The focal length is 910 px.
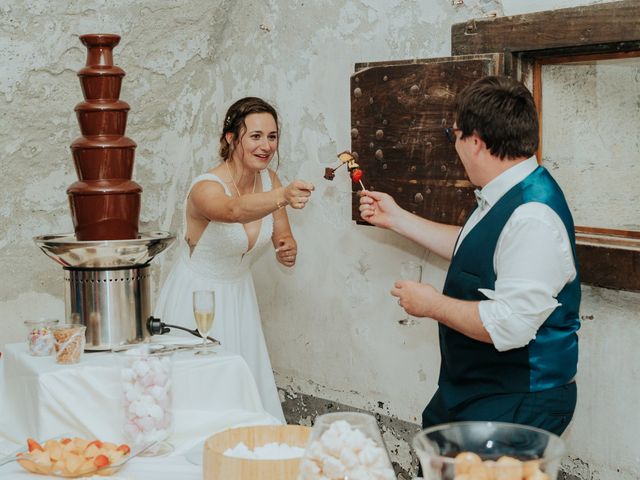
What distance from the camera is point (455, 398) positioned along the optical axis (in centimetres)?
296

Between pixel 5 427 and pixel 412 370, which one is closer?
pixel 5 427

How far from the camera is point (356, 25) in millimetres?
4543

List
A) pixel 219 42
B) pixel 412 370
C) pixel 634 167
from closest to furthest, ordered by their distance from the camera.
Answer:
pixel 634 167
pixel 412 370
pixel 219 42

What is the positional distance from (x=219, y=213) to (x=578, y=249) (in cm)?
158

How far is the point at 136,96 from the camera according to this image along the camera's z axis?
5.39m

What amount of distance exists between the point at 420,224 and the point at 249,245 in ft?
4.06

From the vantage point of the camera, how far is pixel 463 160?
2.88 meters

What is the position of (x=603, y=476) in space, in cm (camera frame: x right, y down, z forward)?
(111, 93, 359)

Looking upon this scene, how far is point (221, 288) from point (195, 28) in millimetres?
1803

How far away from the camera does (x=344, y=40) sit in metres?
4.63

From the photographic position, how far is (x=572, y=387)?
9.34 feet

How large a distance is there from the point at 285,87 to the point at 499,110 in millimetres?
2464

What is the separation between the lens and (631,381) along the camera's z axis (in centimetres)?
346

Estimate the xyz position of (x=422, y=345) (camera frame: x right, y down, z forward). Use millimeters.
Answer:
(492, 507, 4387)

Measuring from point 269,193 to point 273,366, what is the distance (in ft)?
5.76

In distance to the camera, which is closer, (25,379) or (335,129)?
(25,379)

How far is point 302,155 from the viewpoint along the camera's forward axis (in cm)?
495

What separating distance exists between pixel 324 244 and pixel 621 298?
71.9 inches

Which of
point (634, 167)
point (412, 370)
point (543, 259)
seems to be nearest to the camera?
point (543, 259)

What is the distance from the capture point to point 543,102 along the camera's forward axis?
3689mm

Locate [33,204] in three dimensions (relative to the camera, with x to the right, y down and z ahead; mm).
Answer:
(-1590, -197, 5066)

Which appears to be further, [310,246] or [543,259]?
[310,246]
